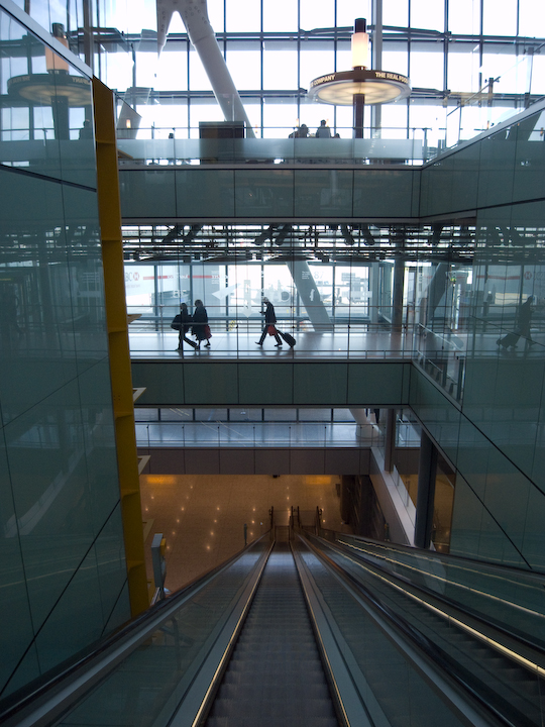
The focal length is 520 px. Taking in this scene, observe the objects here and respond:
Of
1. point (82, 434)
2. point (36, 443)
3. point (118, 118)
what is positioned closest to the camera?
point (36, 443)

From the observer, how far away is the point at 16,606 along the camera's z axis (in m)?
3.80

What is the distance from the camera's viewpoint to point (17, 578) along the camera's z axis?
3.86 meters

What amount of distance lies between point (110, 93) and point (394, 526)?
14148 millimetres

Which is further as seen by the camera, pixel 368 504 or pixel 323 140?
pixel 368 504

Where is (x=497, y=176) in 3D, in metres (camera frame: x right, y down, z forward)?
(3.72, -3.10, 8.66)

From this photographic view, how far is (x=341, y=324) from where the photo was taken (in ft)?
50.7

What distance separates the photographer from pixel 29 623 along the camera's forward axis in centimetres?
400

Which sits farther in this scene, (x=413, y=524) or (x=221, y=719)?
(x=413, y=524)

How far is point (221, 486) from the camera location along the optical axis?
23.4 metres

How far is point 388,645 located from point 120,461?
5573 mm

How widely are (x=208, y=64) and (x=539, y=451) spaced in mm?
19088

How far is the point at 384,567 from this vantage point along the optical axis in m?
5.71

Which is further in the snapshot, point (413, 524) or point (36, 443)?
point (413, 524)

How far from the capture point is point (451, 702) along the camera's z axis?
1.94m

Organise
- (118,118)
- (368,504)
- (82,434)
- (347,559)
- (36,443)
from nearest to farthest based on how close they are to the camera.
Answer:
(36,443) → (82,434) → (347,559) → (118,118) → (368,504)

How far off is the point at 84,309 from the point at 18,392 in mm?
1809

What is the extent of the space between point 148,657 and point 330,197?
1338 centimetres

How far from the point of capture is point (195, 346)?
1516 centimetres

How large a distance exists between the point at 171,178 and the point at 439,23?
17.4m

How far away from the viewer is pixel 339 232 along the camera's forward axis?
15.0 m

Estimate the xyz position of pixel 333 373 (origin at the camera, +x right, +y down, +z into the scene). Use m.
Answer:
(1.75, 0.27, 14.97)

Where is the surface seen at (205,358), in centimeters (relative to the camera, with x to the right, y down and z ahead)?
(-193, -13, 1498)
